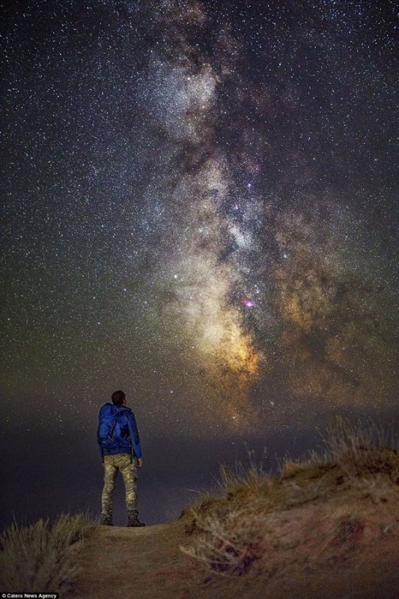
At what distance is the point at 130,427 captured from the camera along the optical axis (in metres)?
8.85

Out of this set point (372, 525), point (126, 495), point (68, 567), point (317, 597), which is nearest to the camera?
point (317, 597)

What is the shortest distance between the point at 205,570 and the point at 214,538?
1.16ft

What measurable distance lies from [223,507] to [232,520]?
2.62ft

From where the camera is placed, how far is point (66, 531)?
6.73m

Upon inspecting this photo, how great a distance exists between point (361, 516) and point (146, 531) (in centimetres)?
398

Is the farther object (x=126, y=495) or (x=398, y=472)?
(x=126, y=495)

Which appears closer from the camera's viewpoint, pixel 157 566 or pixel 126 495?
pixel 157 566

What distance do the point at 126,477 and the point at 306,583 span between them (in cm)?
505

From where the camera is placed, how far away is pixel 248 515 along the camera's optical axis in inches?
229

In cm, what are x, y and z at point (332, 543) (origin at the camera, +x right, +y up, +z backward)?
(143, -264, -480)

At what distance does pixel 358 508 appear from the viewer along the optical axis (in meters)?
5.02

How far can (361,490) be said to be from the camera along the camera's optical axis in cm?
525

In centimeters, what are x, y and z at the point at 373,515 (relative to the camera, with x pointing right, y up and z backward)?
(191, -237, -488)

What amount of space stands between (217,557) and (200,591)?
1.44ft

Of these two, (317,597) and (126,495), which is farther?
(126,495)

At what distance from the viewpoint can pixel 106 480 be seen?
8.67 m

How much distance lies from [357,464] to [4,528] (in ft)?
18.1

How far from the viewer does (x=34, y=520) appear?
9.09 metres

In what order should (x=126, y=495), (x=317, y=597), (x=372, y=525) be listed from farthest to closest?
(x=126, y=495) → (x=372, y=525) → (x=317, y=597)

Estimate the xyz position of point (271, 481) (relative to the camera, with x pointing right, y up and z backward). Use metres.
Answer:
(1.05, -2.65, -6.48)

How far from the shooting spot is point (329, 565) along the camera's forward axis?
4.54 m

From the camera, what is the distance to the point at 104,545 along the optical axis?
6.87 m
